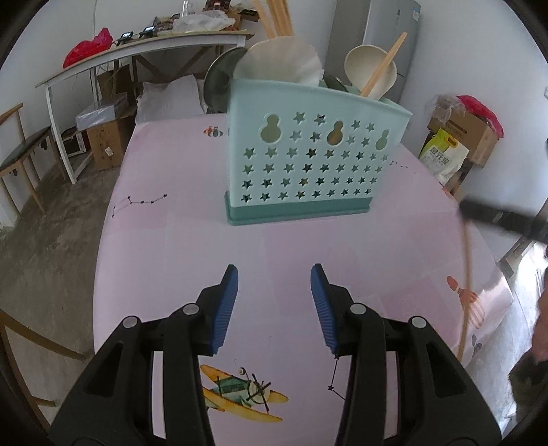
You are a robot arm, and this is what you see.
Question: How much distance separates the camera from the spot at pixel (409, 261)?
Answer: 209 mm.

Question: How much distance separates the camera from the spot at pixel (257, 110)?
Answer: 136 mm.

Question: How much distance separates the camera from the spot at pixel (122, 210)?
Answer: 201 mm.

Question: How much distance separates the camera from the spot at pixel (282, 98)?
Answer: 133 mm.

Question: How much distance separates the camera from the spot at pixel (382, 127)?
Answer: 168 mm.

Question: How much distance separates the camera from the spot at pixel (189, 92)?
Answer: 1128 mm.

